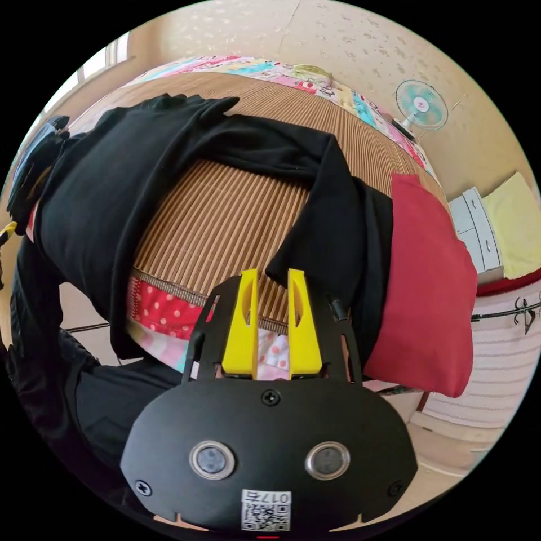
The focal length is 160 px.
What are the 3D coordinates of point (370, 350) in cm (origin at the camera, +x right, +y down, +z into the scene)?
(15.7, 11.7, 20.7)

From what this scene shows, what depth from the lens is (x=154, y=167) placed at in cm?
18.5

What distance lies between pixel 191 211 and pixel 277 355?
259 mm

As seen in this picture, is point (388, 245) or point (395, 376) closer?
point (395, 376)

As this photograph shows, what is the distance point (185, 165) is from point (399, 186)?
439 mm

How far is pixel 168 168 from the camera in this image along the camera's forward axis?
0.197 metres

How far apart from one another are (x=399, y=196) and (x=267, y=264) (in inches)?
12.33

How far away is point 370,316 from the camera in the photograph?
0.725 ft

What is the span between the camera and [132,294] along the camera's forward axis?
18.7 cm

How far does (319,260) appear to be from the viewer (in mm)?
230

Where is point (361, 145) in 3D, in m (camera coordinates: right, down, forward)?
(0.322, -0.469, 0.394)

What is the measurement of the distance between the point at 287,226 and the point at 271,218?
0.095 ft

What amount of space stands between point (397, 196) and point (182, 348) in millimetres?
494

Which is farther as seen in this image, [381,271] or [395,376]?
[381,271]

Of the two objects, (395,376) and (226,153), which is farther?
(226,153)

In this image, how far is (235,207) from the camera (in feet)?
0.782

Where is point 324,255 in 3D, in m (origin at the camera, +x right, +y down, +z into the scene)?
(0.081, -0.032, 0.232)

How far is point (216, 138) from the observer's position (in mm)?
221

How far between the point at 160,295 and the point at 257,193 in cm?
22.4

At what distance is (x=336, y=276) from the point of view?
23.3 cm

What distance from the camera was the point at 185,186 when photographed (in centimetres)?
22.6
